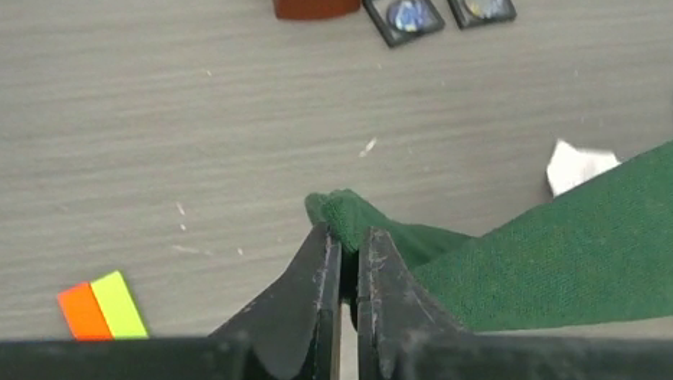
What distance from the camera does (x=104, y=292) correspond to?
52.5 centimetres

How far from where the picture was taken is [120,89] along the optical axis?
0.61m

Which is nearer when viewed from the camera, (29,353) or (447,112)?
(29,353)

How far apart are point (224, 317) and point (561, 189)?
1.141 feet

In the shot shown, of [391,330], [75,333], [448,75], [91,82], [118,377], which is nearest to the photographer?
[118,377]

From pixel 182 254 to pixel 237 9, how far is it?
0.882 ft

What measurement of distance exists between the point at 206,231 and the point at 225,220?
19 millimetres

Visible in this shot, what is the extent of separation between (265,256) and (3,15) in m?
0.36

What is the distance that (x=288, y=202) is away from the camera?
0.58m

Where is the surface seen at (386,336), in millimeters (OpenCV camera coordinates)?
(7, 19, 81)

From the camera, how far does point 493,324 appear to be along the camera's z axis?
0.620 ft

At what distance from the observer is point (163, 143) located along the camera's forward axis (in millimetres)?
592

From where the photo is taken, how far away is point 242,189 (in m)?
0.58

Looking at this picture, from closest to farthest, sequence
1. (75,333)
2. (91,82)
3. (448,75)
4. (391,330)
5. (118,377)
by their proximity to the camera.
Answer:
(118,377) → (391,330) → (75,333) → (91,82) → (448,75)

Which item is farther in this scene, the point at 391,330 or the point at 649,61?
the point at 649,61

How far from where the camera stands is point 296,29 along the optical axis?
653 millimetres

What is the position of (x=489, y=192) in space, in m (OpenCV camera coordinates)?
(0.151, 0.002, 0.609)

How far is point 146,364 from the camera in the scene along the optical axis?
34 mm

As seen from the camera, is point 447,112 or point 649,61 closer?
point 447,112

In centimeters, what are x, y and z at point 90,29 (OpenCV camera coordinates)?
(-24.9, -16.3, 62.7)

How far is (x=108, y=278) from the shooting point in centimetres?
53.0

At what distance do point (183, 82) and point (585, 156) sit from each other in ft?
1.36

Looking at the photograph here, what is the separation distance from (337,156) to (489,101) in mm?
176
